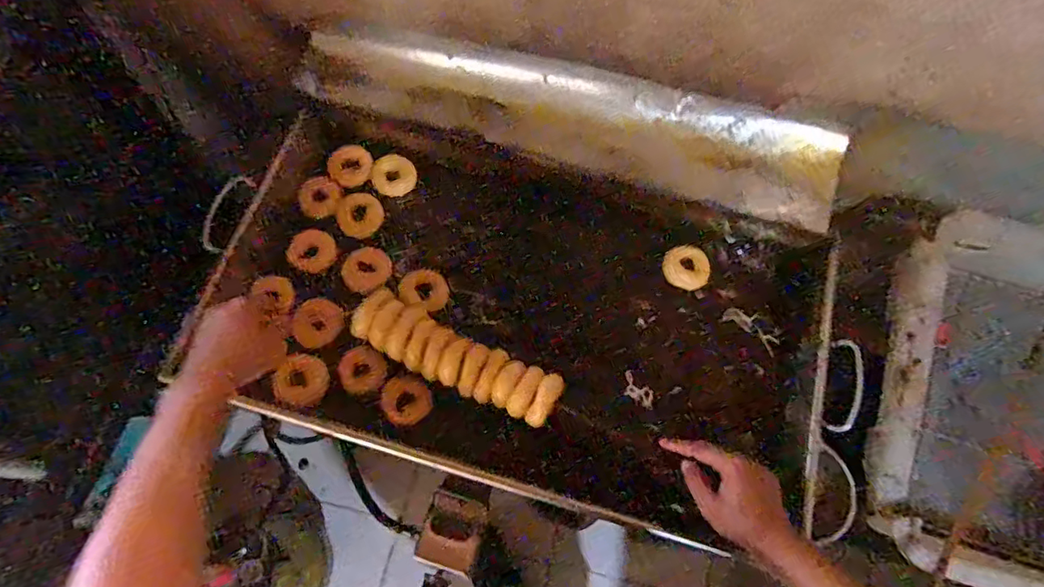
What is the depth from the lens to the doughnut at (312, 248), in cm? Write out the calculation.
Opposite edges: (286, 252), (338, 252)
Actual size parallel to the image plane ≈ 8.5 cm
Size in the image = 338 - 286 = 52 px
Focal length ≈ 560 px
Depth = focal length · actual size / size in the image = 560 · 8.5 / 52 = 91.5 cm
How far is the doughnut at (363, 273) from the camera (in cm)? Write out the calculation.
Opposite edges: (341, 270), (393, 270)
Actual size parallel to the image plane ≈ 8.4 cm
Size in the image = 393 - 341 = 52 px
Depth = focal length · actual size / size in the image = 560 · 8.4 / 52 = 90.5 cm
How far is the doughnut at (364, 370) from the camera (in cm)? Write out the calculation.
Opposite edges: (336, 370), (387, 370)
Actual size parallel to the image plane ≈ 7.8 cm
Size in the image = 387 - 336 = 51 px
Depth = focal length · actual size / size in the image = 560 · 7.8 / 51 = 85.6 cm
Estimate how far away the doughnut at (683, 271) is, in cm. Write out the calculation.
Opposite edges: (661, 268), (711, 268)
Actual size parallel to the image plane ≈ 8.3 cm
Size in the image = 711 - 661 = 50 px
Depth = focal length · actual size / size in the image = 560 · 8.3 / 50 = 93.0 cm
